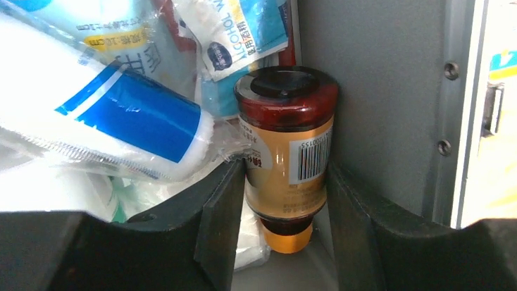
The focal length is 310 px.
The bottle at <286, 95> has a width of 0.035m.
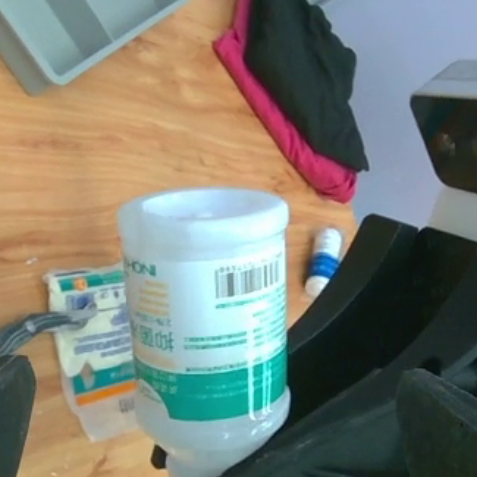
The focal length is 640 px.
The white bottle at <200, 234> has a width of 0.042m.
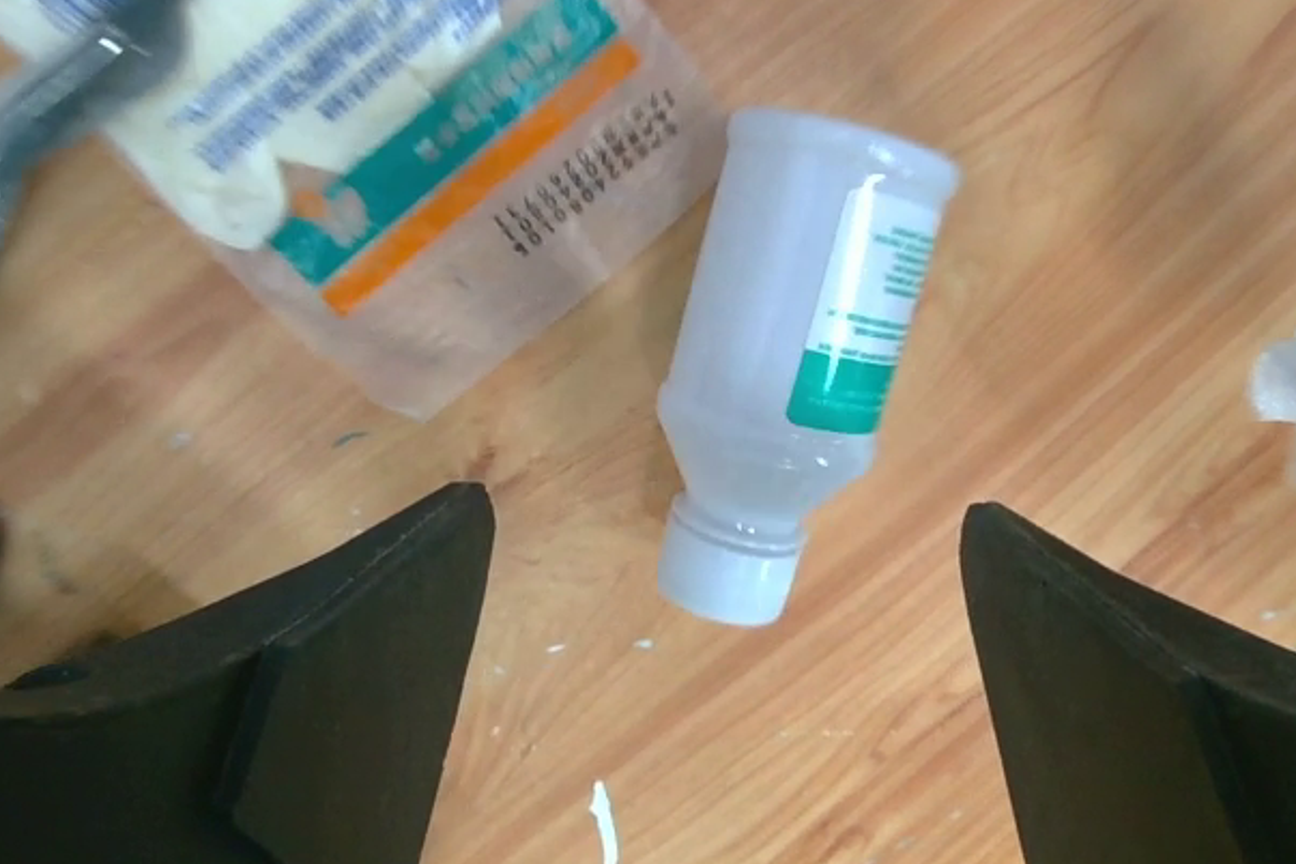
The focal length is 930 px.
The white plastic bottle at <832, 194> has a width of 0.041m.
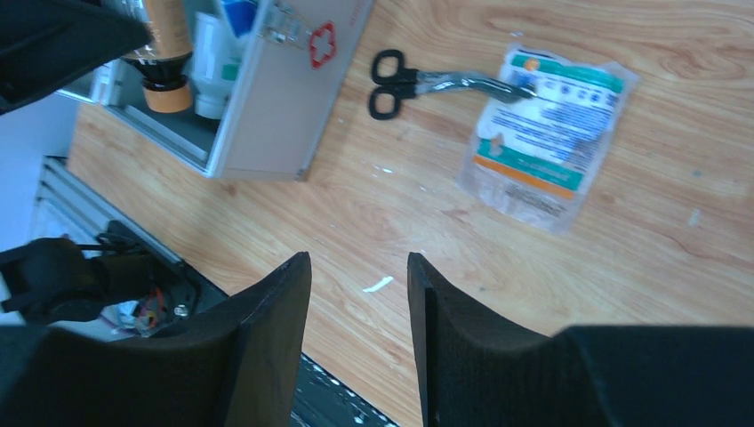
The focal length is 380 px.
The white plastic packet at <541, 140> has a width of 0.093m.
